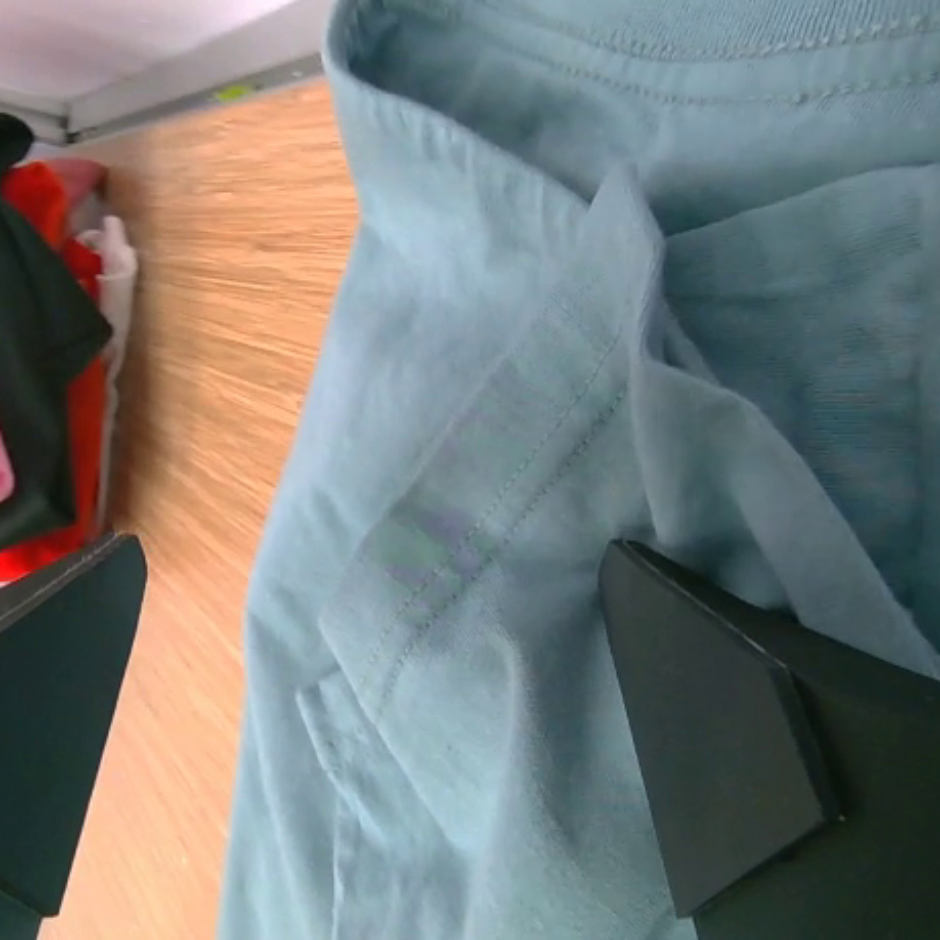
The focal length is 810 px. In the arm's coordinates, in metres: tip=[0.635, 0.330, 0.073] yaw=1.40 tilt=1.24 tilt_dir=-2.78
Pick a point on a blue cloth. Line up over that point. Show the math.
Blue cloth: pixel (687, 291)
Going straight down, the gripper lands at: (443, 549)
Offset right in the picture ≈ 0.044 m
Offset up in the picture ≈ 0.045 m
Picture right, in the arm's axes = (cos(yaw), sin(yaw)) = (cos(1.40), sin(1.40)) = (0.170, 0.985)
Picture up, in the arm's axes = (-sin(yaw), cos(yaw)) = (-0.985, 0.170)
Move = offset right × picture right + offset up × picture up = 0.044 × (0.170, 0.985) + 0.045 × (-0.985, 0.170) = (-0.037, 0.051) m
New position = tip + move = (0.635, 0.330) + (-0.037, 0.051) = (0.598, 0.381) m
Distance to move = √((-0.037)² + 0.051²) = 0.063 m
Lined up before the move (within 0.02 m)? 0.063 ≥ 0.02, so no
